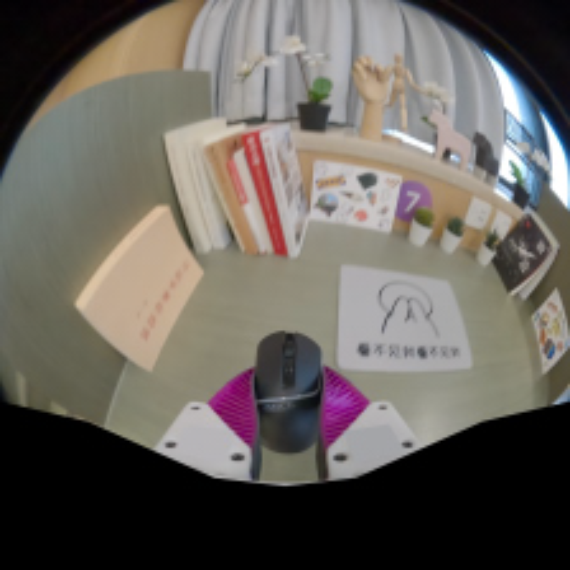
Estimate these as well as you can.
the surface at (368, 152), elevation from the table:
18.4 centimeters
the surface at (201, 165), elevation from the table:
18.2 centimeters
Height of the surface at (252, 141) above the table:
22.0 centimeters
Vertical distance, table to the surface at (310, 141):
19.0 centimeters
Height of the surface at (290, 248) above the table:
2.4 centimeters
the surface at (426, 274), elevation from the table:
0.0 centimeters
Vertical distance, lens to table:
28.3 centimeters
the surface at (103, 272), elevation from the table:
14.1 centimeters
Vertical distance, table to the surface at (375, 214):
3.7 centimeters
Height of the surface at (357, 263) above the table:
0.0 centimeters
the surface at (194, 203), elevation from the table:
11.1 centimeters
